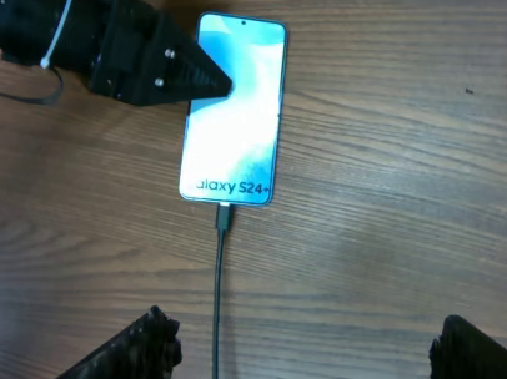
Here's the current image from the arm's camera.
How far should the hand move laterally to line up with the phone at (231, 137), in cm? Format: JSON Count right as positive. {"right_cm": -7}
